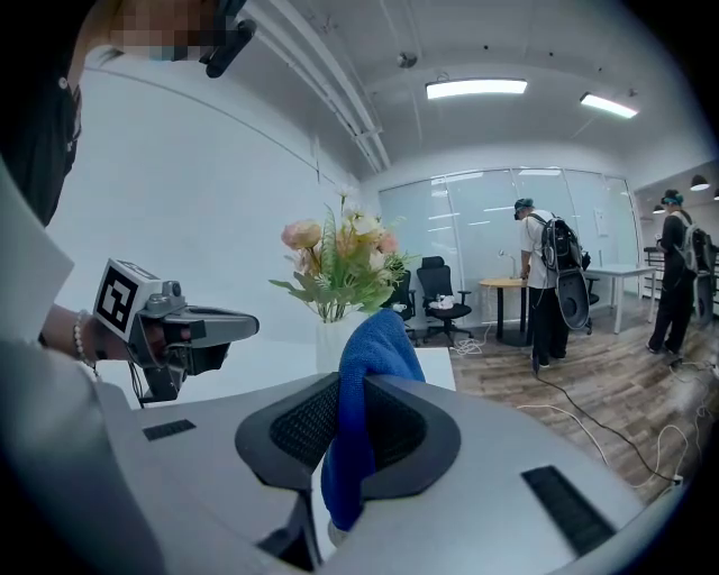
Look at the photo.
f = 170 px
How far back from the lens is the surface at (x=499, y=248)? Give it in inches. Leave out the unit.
79.6
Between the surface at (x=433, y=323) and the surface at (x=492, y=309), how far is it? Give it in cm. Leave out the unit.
97.5
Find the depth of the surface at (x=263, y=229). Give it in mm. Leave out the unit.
975
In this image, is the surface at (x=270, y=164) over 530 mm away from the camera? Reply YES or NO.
YES.
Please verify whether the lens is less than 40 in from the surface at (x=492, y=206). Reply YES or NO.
NO.
